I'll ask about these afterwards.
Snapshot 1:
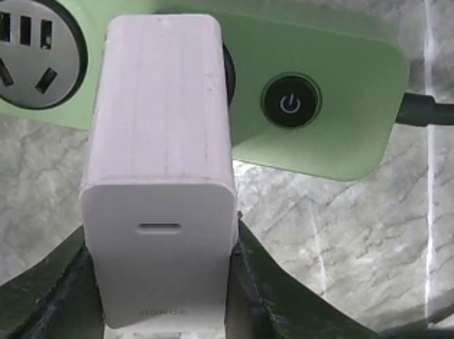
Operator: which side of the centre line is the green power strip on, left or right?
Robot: right
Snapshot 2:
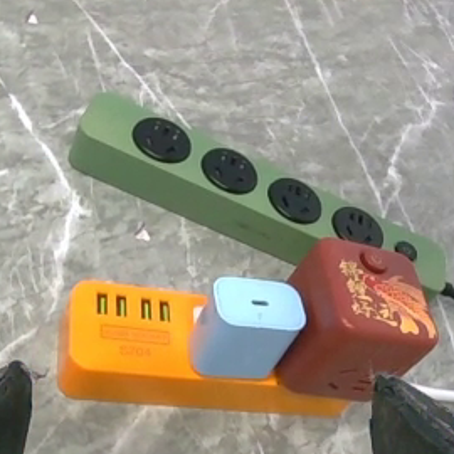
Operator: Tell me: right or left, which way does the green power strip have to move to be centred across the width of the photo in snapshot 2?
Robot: right
